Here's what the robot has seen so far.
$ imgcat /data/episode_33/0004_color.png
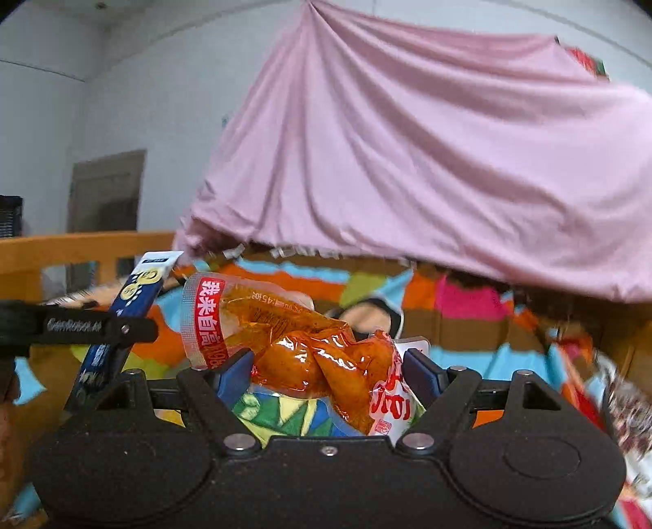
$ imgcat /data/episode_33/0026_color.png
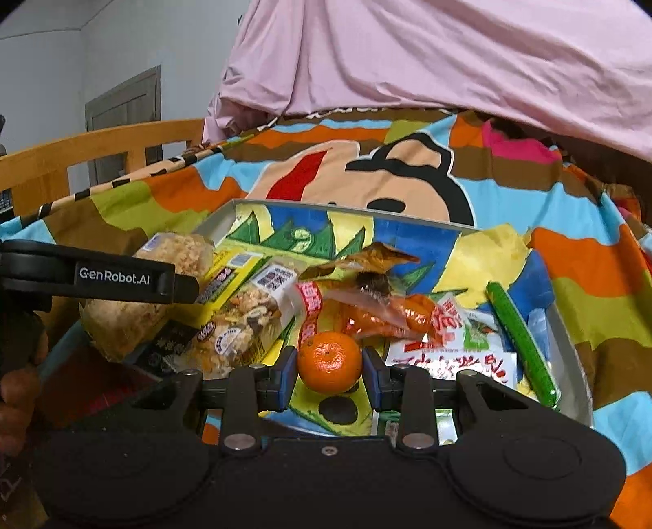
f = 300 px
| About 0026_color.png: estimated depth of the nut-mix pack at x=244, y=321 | 20.3 centimeters. |
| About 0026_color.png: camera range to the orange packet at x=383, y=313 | 18.5 centimeters. |
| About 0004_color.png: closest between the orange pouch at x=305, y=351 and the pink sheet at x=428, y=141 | The orange pouch. |
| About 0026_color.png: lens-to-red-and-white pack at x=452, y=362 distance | 18.5 centimeters. |
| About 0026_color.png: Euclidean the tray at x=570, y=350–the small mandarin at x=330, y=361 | 18.1 centimeters. |
